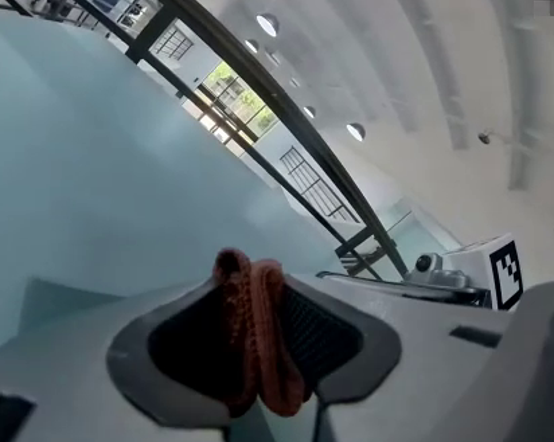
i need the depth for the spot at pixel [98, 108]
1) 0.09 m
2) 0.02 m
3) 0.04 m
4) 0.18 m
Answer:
4
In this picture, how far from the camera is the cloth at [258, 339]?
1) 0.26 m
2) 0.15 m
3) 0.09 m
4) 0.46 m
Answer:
3
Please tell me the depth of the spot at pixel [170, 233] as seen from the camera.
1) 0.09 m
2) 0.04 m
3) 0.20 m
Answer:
3
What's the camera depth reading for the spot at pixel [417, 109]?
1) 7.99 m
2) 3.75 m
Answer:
2
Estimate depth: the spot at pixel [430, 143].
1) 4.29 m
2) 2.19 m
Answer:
1
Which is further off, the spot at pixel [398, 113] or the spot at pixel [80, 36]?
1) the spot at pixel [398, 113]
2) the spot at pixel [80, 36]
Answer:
1
